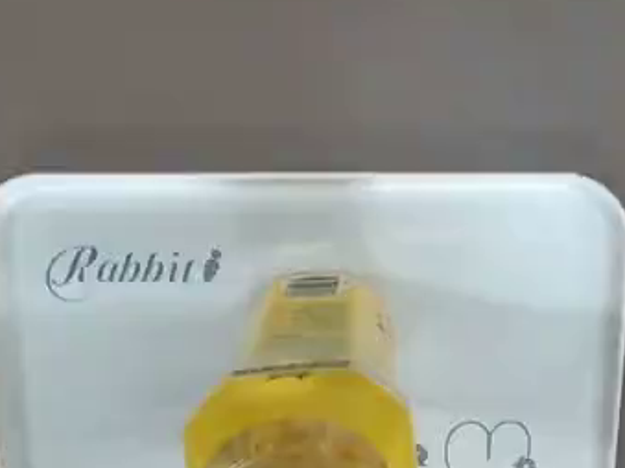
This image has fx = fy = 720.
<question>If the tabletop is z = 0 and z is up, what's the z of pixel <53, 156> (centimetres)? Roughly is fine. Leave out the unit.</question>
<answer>0</answer>
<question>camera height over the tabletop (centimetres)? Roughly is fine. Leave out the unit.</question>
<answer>34</answer>
